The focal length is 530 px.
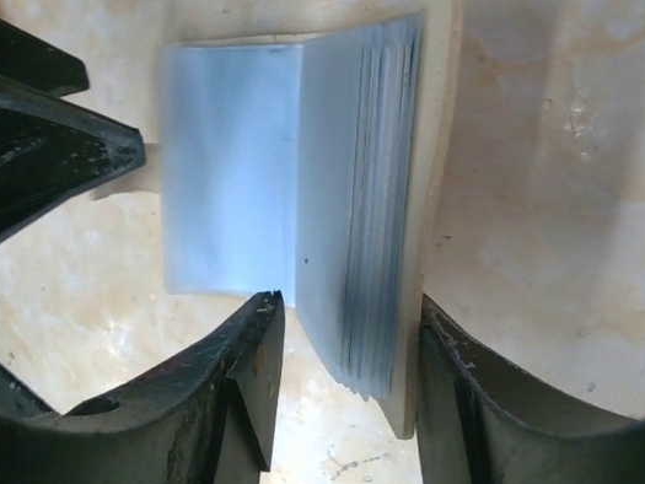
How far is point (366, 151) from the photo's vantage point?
126 mm

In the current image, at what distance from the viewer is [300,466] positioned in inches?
8.99

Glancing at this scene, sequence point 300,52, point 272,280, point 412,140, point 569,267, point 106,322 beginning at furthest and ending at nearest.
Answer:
1. point 106,322
2. point 272,280
3. point 300,52
4. point 569,267
5. point 412,140

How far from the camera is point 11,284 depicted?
33.9 cm

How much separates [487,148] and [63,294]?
253 millimetres

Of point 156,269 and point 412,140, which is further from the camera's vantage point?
point 156,269

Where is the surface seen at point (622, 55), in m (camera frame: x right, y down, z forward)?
(0.078, -0.048, 0.131)

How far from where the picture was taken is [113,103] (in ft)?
0.819

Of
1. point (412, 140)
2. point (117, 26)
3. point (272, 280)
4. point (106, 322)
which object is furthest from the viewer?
point (106, 322)

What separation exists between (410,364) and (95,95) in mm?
209

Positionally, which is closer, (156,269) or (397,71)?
(397,71)

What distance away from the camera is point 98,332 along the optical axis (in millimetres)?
295

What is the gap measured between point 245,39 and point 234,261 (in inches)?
3.35

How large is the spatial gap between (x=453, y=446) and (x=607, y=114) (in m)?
0.104

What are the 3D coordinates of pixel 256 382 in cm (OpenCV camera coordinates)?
(-1.2, 2.7, 10.3)

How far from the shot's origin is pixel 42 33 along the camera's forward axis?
10.62 inches

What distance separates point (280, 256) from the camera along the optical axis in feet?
0.665

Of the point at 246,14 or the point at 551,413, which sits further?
the point at 246,14

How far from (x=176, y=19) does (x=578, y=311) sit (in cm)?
18.6

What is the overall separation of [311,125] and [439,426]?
10.8 centimetres

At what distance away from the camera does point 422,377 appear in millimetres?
107

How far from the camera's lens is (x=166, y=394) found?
0.080 meters

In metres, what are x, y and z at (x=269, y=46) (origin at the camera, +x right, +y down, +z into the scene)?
(-0.019, -0.070, 0.189)
